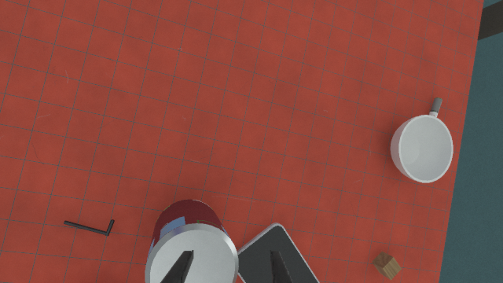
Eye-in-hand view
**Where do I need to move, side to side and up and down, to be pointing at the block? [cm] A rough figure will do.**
19 cm right / 14 cm down

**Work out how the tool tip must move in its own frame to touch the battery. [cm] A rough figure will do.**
28 cm right / 7 cm up / 29 cm forward

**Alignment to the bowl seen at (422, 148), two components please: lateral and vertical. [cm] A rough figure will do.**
26 cm right / 1 cm up

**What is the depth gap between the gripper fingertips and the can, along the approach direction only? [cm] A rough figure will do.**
~8 cm

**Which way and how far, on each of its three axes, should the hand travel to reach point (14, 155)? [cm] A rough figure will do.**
23 cm left / 2 cm up / 15 cm forward

